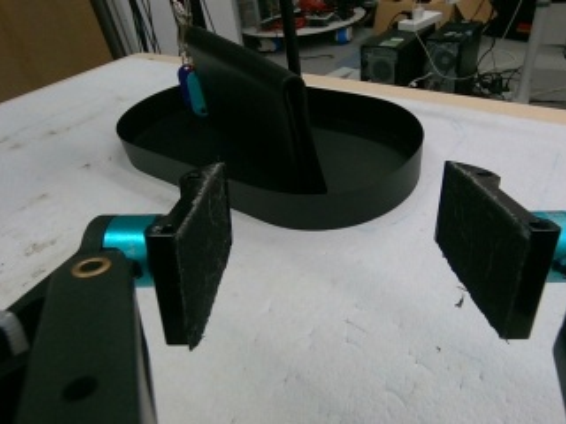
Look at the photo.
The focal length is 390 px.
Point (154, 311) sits 22.4 cm from the camera.
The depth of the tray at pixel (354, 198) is 24.0 cm.
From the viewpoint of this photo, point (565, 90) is 171.5 cm away.
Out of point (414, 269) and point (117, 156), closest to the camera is point (414, 269).
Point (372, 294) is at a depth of 20.9 cm.
